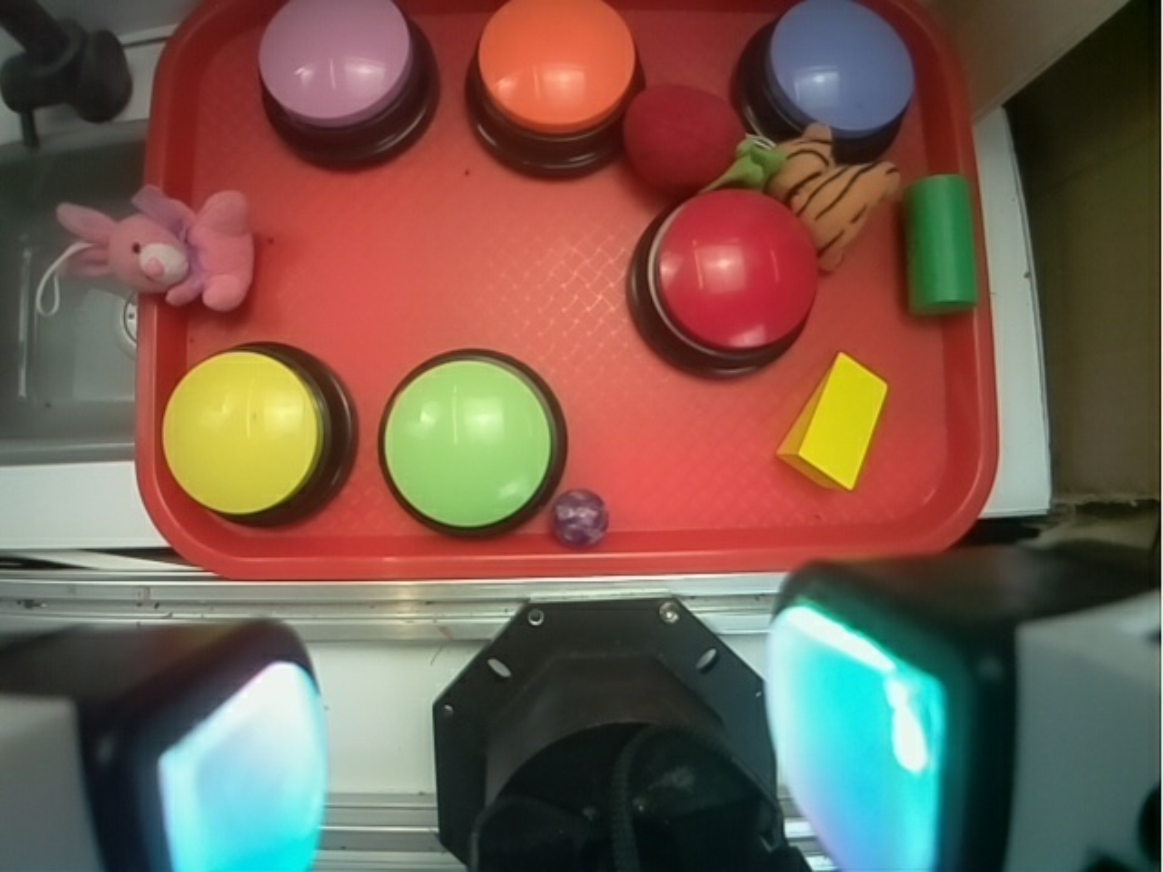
- To pick up the yellow wedge block at (836, 424), how wide is it across? Give it in m. Number only.
= 0.034
- Edge to edge, how wide is the green cylinder at (940, 244)? Give it in m. Number only.
= 0.030
- Give me a length estimate for the green cylinder at (940, 244). Give it in m. Number only.
= 0.066
- Where along the depth axis is the red tray at (546, 275), counting from the camera? Give it in m. Number only.
= 0.291
- gripper aperture needed for the light green button at (473, 440)? Give it in m. Number only.
= 0.082
- Say how far the yellow wedge block at (836, 424) is from the yellow button at (248, 433). Give it in m. Number only.
= 0.265
